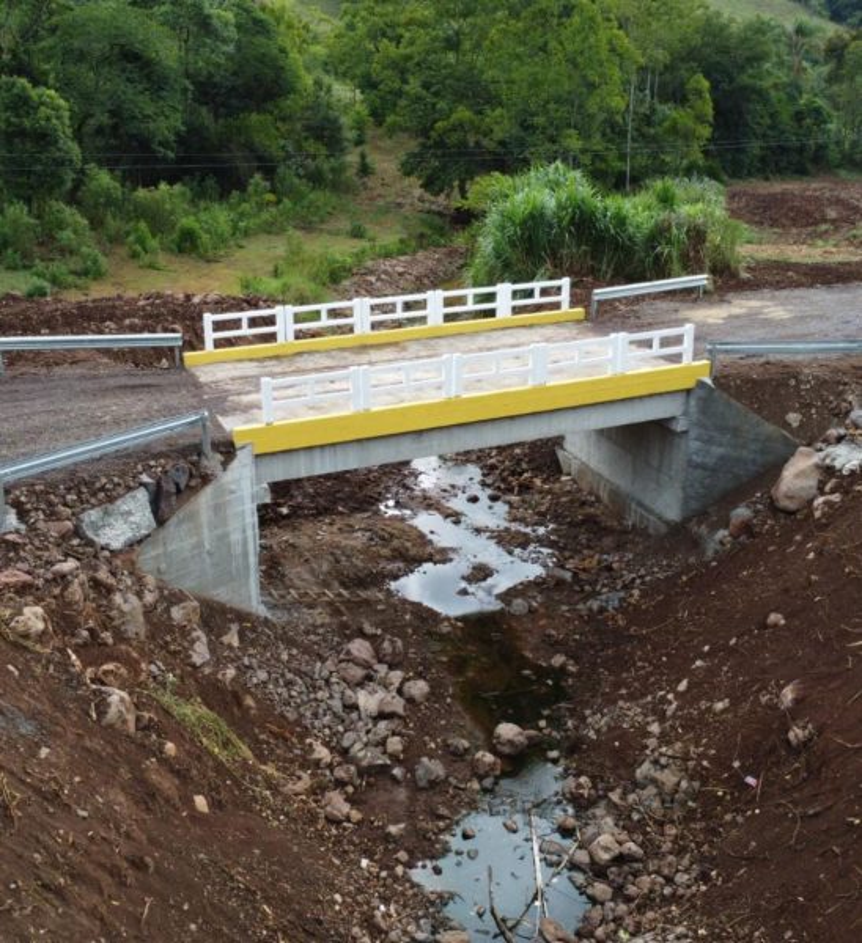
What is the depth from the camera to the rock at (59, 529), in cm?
1317.2
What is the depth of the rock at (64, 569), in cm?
1250.8
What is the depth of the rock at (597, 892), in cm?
1165.6
